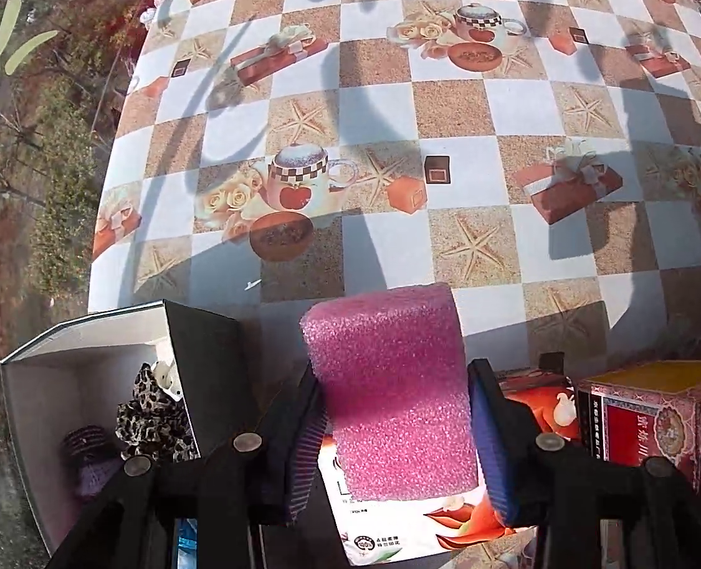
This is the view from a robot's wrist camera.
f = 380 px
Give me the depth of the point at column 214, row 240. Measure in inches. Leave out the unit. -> 12.0
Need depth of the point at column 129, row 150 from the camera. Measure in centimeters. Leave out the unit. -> 33.9
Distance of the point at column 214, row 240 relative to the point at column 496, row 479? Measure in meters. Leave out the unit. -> 0.285
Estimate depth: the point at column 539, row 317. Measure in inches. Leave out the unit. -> 10.1
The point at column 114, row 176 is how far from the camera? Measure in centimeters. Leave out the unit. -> 33.7
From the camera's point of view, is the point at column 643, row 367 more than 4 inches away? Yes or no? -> Yes
